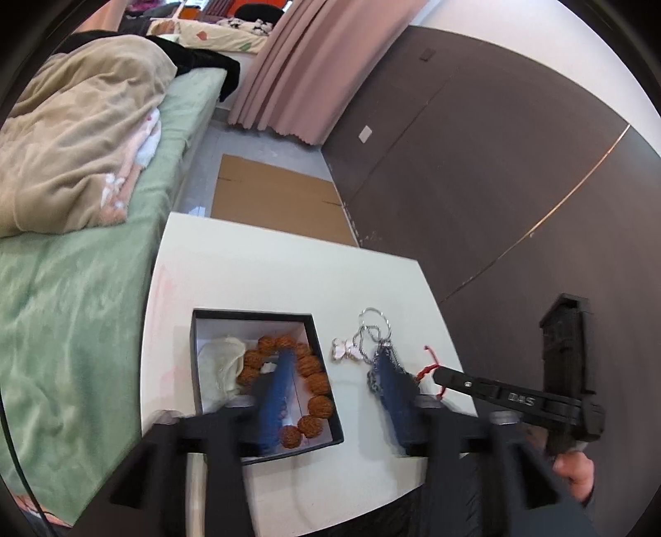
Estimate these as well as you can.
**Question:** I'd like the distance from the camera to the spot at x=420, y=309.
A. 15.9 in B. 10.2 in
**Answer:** A

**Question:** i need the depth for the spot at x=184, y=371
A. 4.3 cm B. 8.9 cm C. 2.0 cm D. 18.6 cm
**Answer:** D

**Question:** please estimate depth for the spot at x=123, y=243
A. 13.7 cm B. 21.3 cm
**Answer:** B

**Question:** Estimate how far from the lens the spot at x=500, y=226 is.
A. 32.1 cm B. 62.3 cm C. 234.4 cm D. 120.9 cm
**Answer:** B

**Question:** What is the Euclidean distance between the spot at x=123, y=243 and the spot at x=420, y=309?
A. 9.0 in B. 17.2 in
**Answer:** B

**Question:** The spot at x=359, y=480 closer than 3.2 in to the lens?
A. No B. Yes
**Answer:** A

